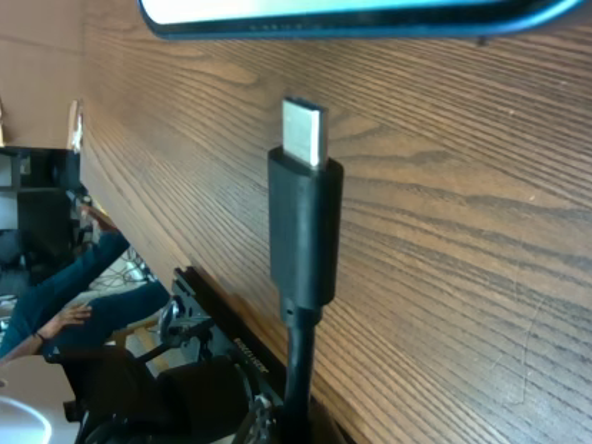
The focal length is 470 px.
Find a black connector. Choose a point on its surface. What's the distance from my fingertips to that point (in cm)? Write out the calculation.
Where the fingertips would meet: pixel (301, 426), depth ~ 9.5 cm
Black connector: pixel (303, 174), depth ~ 7.7 cm
Forward = object depth - fingertip depth = 7.7 - 9.5 = -1.8 cm
Right of the fingertips ~ 0.0 cm
Down from the fingertips ~ -4.8 cm
Total distance = sqrt(forward**2 + right**2 + down**2) = sqrt((-1.8)**2 + 0.0**2 + (-4.8)**2) = 5.1 cm
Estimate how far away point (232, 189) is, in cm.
40.9
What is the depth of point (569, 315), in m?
0.208
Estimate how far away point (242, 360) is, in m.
0.371
